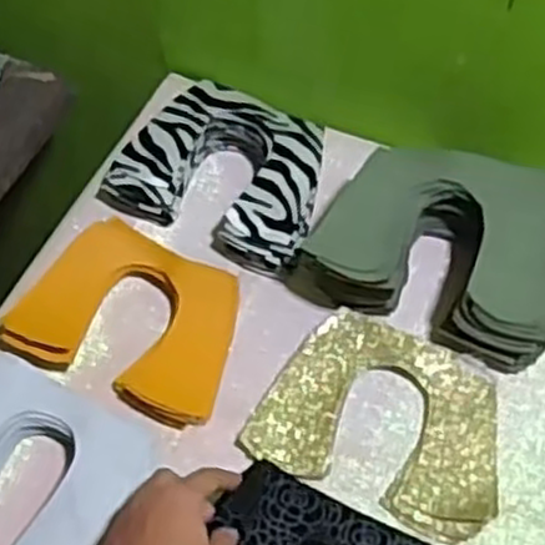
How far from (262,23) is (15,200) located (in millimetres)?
475

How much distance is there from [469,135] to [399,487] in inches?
11.63

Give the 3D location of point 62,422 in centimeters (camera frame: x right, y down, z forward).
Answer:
(-14.4, 10.3, 60.8)

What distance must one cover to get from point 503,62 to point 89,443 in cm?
41.2

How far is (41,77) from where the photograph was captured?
0.843 meters

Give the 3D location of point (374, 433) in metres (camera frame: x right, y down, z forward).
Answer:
(0.069, 0.113, 0.656)

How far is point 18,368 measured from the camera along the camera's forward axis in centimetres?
61.6

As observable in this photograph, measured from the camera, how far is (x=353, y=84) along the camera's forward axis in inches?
30.80

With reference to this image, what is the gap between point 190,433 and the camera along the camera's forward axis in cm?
64.9

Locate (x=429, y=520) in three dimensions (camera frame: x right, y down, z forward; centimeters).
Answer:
(10.0, 16.4, 62.4)

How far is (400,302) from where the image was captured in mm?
717

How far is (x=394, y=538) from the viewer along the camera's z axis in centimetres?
58.6

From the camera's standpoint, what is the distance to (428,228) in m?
0.759

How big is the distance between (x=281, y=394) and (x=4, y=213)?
22.73 inches

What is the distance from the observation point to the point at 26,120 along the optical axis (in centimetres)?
81.4

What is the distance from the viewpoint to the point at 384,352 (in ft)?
2.245
